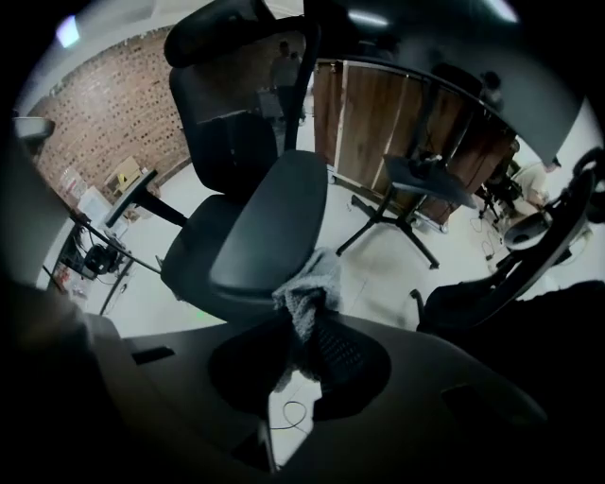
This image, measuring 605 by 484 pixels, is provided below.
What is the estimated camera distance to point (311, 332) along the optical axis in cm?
8.6

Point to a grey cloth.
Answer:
[307,289]

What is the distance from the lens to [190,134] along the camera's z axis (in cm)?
34.2
